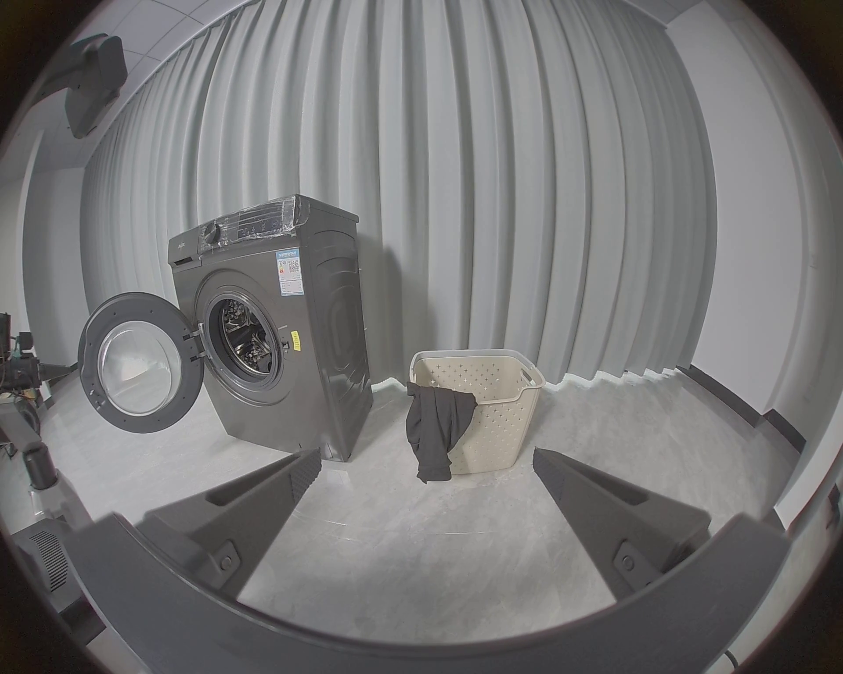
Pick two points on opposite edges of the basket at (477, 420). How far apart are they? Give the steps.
True size ≈ 42.1 cm
Endpoints: (476, 349), (479, 472)
Size in pixels = √((479 - 476)² + (472 - 349)²) = 123 px
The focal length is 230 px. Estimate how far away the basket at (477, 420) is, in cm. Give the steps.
Depth = focal length × true size / size in pixels = 230 × 42.1 / 123 = 78.7 cm
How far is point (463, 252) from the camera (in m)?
0.950
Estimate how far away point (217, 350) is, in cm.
62.5
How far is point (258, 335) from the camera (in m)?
0.924
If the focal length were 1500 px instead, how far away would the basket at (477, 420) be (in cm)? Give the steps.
Depth = focal length × true size / size in pixels = 1500 × 42.1 / 123 = 513.4 cm
